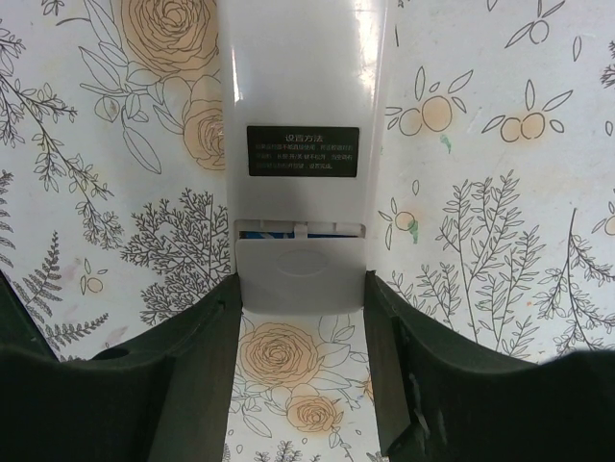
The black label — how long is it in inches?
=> Approximately 1.4 in.
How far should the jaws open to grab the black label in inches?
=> Approximately 0.6 in.
